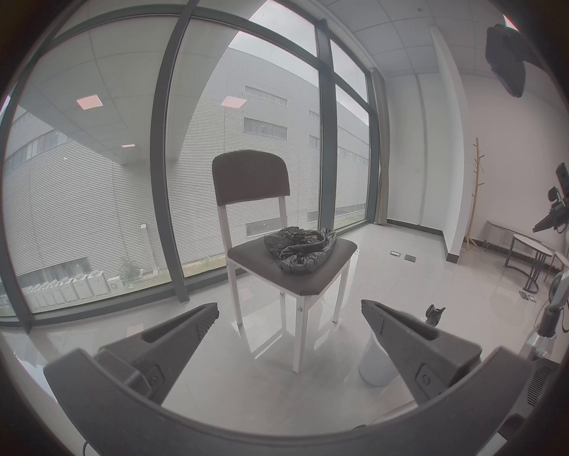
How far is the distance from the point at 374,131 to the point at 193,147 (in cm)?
284.2

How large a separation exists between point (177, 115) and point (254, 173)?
69.3cm

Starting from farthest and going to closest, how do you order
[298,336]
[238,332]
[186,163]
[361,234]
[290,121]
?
1. [361,234]
2. [290,121]
3. [186,163]
4. [238,332]
5. [298,336]

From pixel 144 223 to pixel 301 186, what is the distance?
4.280 ft

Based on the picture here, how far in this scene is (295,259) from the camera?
37.9cm

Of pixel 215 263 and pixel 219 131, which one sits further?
pixel 215 263

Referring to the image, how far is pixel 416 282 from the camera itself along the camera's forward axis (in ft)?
3.034

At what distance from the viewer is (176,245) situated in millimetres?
856

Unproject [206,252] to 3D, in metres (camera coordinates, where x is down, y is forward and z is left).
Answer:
(0.164, 0.999, 0.548)

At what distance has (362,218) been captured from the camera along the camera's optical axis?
101.87 inches

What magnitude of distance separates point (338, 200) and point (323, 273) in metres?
1.724

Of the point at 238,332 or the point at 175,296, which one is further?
the point at 175,296

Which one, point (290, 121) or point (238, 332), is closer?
point (238, 332)

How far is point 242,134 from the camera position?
0.973 metres

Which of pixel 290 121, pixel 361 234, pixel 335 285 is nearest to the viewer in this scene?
pixel 335 285

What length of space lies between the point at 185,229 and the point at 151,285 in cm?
45.5

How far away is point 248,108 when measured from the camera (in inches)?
36.94

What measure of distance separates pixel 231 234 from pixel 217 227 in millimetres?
119

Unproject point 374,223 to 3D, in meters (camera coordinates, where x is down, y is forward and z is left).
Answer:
(-0.090, 2.610, -1.686)

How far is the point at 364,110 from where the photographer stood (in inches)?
78.87

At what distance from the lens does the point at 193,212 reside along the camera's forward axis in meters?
0.888

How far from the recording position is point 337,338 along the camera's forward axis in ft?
1.991

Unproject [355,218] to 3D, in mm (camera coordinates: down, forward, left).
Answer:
(-173, 2395, -1180)
